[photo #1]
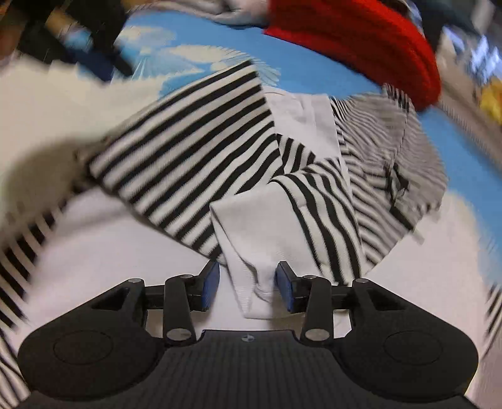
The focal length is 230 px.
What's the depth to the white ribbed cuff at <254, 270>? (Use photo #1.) Approx. 14.9 centimetres.
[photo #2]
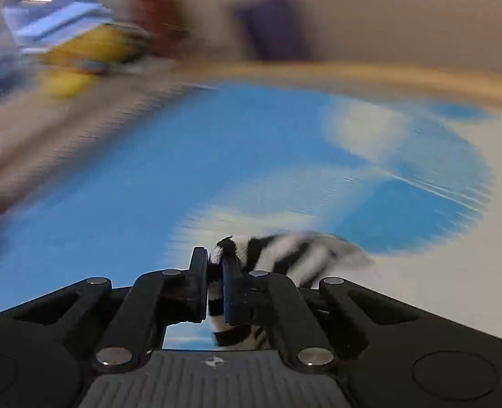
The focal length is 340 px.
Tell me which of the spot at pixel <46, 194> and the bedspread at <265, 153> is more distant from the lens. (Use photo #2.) The spot at pixel <46, 194>.
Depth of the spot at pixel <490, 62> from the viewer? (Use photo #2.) Approx. 67.6 centimetres.
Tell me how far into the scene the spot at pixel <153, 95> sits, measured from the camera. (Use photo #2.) Approx. 116.7 centimetres.
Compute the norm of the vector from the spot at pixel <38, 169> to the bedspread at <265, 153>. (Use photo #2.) Approx. 86.5 centimetres.
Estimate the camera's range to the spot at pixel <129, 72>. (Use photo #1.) Approx. 18.0 centimetres.
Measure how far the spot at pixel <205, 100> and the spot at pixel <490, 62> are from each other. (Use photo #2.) Approx. 82.4 centimetres.
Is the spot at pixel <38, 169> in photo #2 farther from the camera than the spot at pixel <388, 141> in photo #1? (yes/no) Yes.
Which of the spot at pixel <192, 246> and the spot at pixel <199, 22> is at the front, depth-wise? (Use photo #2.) The spot at pixel <192, 246>.
